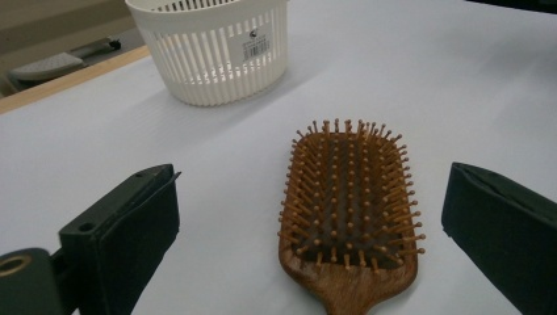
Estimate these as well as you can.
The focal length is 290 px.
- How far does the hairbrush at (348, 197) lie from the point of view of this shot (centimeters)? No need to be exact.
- 17 centimeters.
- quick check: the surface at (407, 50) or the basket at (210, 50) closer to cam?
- The basket at (210, 50).
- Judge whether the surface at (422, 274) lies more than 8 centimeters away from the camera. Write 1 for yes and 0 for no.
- 1
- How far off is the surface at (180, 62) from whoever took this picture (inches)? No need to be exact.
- 11 inches.
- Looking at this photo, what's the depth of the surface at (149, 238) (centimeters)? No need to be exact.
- 7 centimeters.
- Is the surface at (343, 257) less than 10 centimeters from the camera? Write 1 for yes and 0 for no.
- 0
